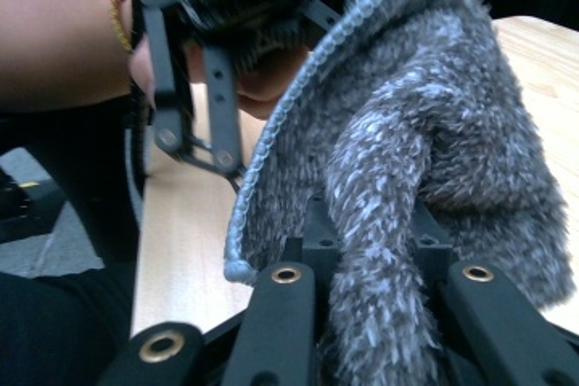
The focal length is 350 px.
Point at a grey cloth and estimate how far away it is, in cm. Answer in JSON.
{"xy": [399, 127], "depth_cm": 8.4}
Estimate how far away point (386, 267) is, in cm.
7.1
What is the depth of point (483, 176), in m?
0.090
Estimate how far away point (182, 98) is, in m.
0.136
